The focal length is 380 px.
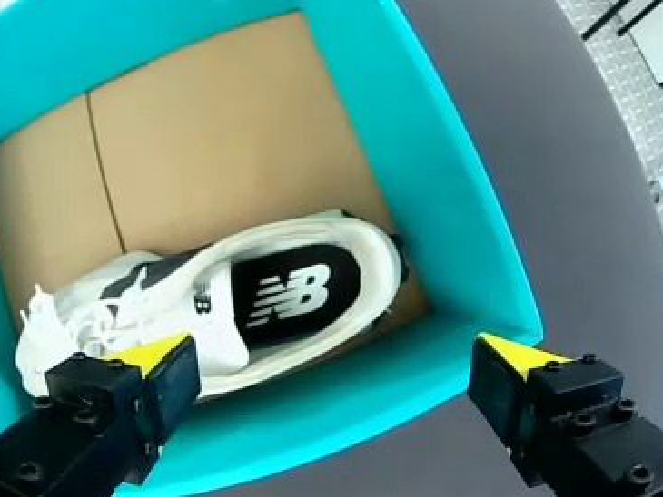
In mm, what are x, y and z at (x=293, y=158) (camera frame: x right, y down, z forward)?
(-30, -69, 290)

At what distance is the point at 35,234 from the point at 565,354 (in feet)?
1.630

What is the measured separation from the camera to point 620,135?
1.094 feet

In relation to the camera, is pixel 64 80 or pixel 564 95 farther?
pixel 564 95

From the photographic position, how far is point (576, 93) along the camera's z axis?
0.330 meters

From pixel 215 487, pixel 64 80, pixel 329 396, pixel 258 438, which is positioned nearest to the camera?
pixel 215 487

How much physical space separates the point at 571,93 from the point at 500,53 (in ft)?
0.310

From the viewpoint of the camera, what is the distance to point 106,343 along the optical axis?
19.3 cm

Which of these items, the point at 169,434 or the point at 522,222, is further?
the point at 522,222

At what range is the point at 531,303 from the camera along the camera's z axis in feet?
0.531

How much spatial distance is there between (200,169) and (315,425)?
0.207 meters

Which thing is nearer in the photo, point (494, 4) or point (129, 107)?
point (129, 107)

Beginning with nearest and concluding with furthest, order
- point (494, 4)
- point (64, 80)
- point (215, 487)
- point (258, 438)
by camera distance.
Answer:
point (215, 487) < point (258, 438) < point (64, 80) < point (494, 4)

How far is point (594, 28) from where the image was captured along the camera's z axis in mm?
1063

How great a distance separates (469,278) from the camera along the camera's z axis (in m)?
0.209

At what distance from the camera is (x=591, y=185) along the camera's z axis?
32.4 centimetres

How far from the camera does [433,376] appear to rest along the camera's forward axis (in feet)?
0.562

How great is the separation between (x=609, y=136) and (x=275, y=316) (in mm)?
392

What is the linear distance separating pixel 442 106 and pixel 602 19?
1520mm

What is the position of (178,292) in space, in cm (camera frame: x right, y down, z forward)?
(-7.8, 2.4, 18.6)

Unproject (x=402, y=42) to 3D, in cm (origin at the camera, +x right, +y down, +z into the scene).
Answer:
(3.5, -9.9, 16.4)

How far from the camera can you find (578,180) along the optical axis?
12.69 inches

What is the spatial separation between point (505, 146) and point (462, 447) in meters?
0.276
